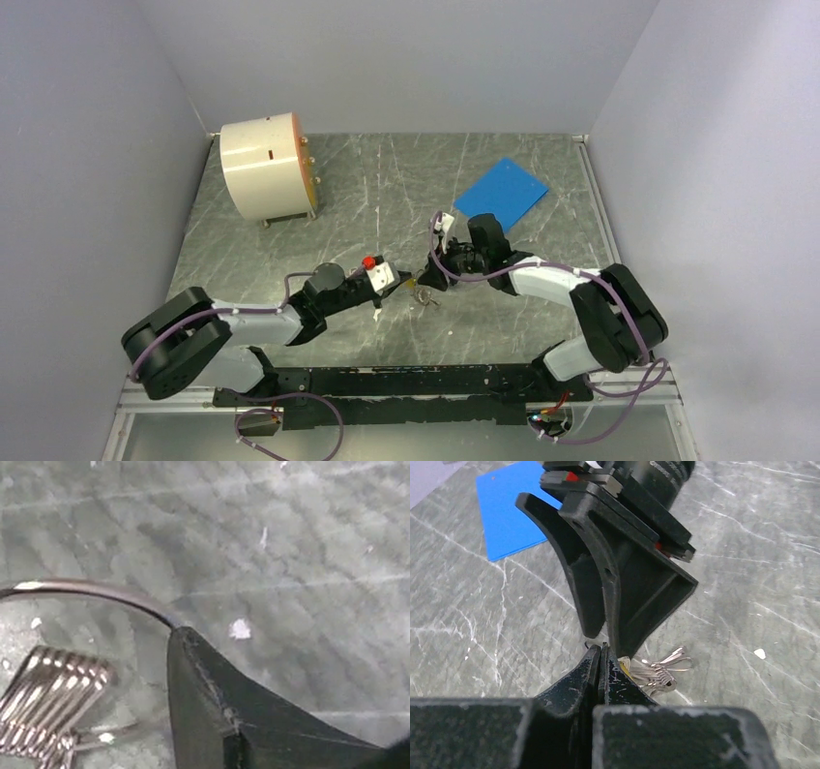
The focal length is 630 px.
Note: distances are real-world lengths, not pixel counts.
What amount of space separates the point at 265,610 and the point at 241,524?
2.8 cm

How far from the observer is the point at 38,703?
205 millimetres

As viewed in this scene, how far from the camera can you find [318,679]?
0.637 ft

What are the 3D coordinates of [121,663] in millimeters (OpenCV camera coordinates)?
(-28, 15, 203)

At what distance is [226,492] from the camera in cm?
20.2

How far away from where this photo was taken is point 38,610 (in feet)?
0.683

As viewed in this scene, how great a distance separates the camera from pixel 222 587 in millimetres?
200

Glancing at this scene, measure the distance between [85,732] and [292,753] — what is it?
5.49 inches

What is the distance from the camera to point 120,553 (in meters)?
0.206

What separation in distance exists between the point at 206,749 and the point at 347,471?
5.02 inches

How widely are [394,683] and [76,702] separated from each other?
9.7cm

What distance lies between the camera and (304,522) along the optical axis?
0.198 meters

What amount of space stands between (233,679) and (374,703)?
9.4cm

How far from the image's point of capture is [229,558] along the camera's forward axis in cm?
20.1

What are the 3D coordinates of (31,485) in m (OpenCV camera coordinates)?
(-0.062, -0.046, 0.212)

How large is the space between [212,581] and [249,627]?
1.8cm

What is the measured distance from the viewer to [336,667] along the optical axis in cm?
19.4

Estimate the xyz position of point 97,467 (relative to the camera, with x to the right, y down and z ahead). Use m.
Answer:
(-0.037, -0.051, 0.209)
